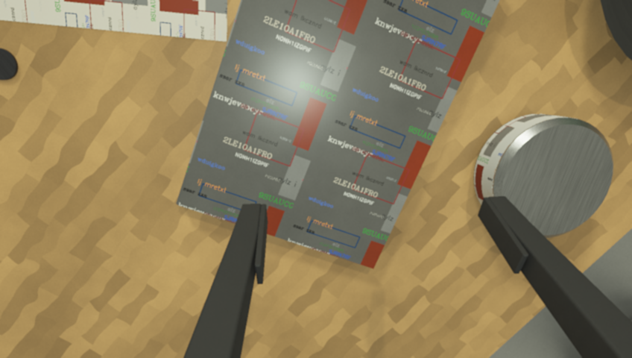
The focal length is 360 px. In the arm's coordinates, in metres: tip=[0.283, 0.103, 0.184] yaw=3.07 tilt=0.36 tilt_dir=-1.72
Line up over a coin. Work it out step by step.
Coin: at (7, 65)
Spot straight below the gripper: (337, 155)
Offset right in the image ≈ -0.207 m
Offset up in the image ≈ 0.061 m
Image right, in the arm's axes = (cos(yaw), sin(yaw)) = (cos(3.07), sin(3.07)) = (-0.997, 0.072)
Image up, in the arm's axes = (-sin(yaw), cos(yaw)) = (-0.072, -0.997)
Move = offset right × image right + offset up × image up = -0.207 × (-0.997, 0.072) + 0.061 × (-0.072, -0.997) = (0.202, -0.076) m
New position = tip + move = (0.283, 0.103) + (0.202, -0.076) = (0.485, 0.027) m
Length of the move = √(0.202² + (-0.076)²) = 0.216 m
Already lined up (within 0.02 m)? 0.216 ≥ 0.02, so no
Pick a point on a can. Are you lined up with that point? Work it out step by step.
Can: at (546, 170)
Spot straight below the gripper: (337, 155)
Offset right in the image ≈ 0.136 m
Offset up in the image ≈ -0.010 m
Image right, in the arm's axes = (cos(yaw), sin(yaw)) = (cos(3.07), sin(3.07)) = (-0.997, 0.072)
Image up, in the arm's axes = (-sin(yaw), cos(yaw)) = (-0.072, -0.997)
Move = offset right × image right + offset up × image up = 0.136 × (-0.997, 0.072) + (-0.010) × (-0.072, -0.997) = (-0.135, 0.020) m
New position = tip + move = (0.283, 0.103) + (-0.135, 0.020) = (0.148, 0.123) m
Length of the move = √((-0.135)² + 0.020²) = 0.136 m
Lined up (within 0.02 m)? 0.136 ≥ 0.02, so no
